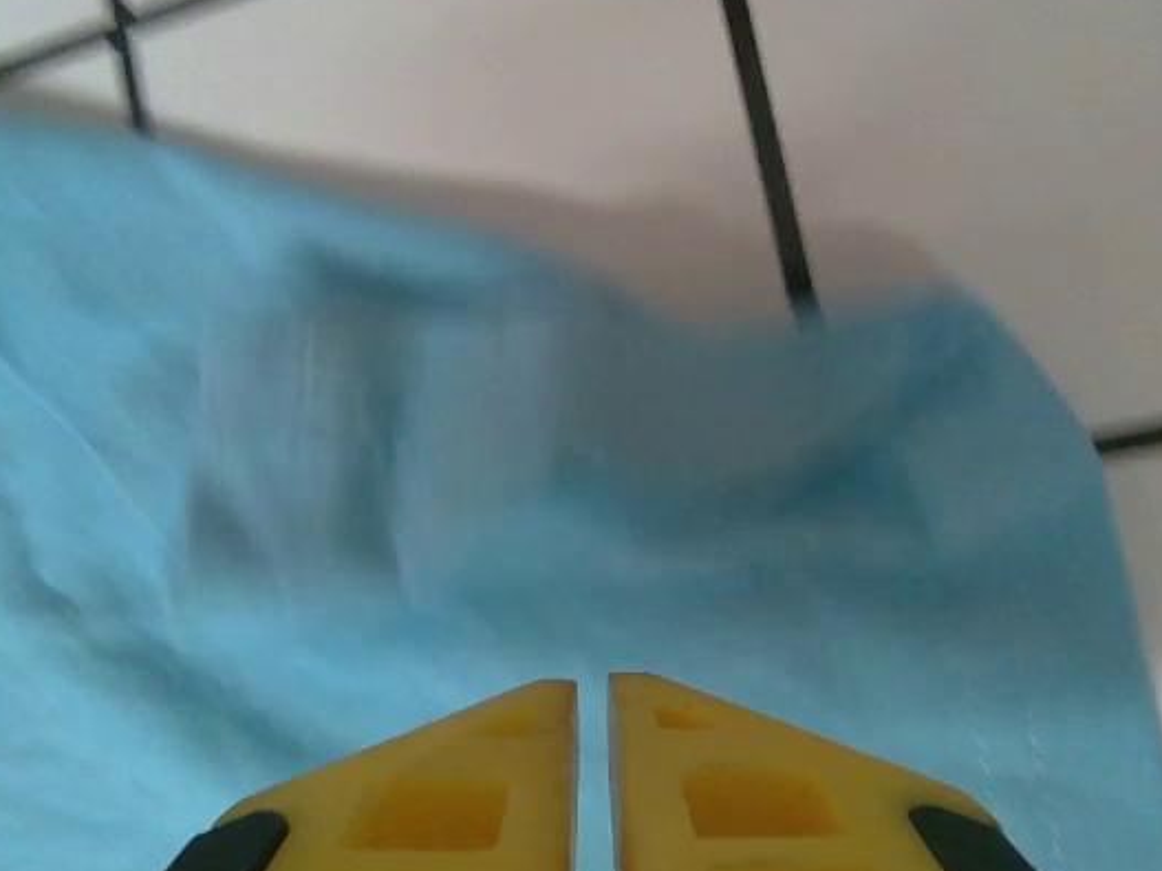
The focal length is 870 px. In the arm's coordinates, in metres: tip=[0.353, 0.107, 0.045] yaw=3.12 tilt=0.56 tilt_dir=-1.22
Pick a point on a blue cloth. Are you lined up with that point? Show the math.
Blue cloth: pixel (309, 525)
Spot straight below the gripper: (643, 650)
Offset right in the image ≈ -0.053 m
Offset up in the image ≈ 0.018 m
Image right, in the arm's axes = (cos(yaw), sin(yaw)) = (cos(3.12), sin(3.12)) = (-1.000, 0.022)
Image up, in the arm's axes = (-sin(yaw), cos(yaw)) = (-0.022, -1.000)
Move = offset right × image right + offset up × image up = -0.053 × (-1.000, 0.022) + 0.018 × (-0.022, -1.000) = (0.053, -0.019) m
Goal = tip + move = (0.353, 0.107) + (0.053, -0.019) = (0.406, 0.088) m
Length of the move = √(0.053² + (-0.019)²) = 0.056 m
Lined up (within 0.02 m)? 0.056 ≥ 0.02, so no
